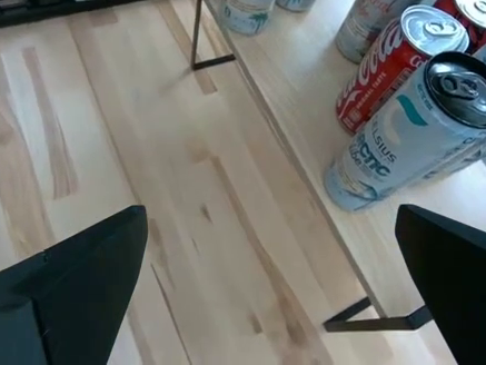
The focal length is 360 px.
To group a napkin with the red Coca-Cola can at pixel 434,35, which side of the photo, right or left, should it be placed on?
right
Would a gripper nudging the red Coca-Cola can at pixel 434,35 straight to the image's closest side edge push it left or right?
right
